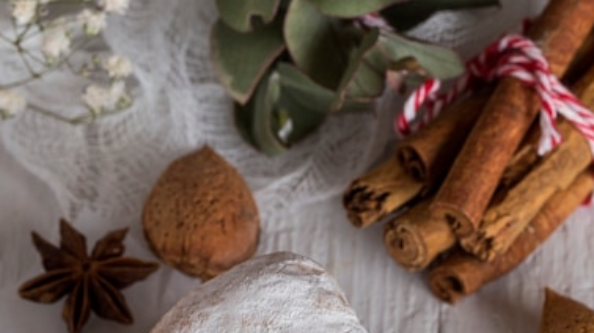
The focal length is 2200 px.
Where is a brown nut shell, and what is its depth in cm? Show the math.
Pixel: (201, 215)
Endpoints: (190, 153), (211, 277)
Apparent span = sqrt((211 - 190)^2 + (277 - 153)^2) = 126 px
True span ≈ 2.5 cm
Depth = focal length * true span / apparent span = 2200 * 2.5 / 126 = 43.7 cm
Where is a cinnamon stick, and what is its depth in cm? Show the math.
Pixel: (528, 241)
Endpoints: (436, 296), (593, 186)
Apparent span = sqrt((593 - 436)^2 + (296 - 186)^2) = 192 px
True span ≈ 3.8 cm
Depth = focal length * true span / apparent span = 2200 * 3.8 / 192 = 43.5 cm
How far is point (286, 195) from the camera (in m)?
0.452
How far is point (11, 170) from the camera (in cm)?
46.0
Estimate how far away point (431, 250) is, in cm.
43.1
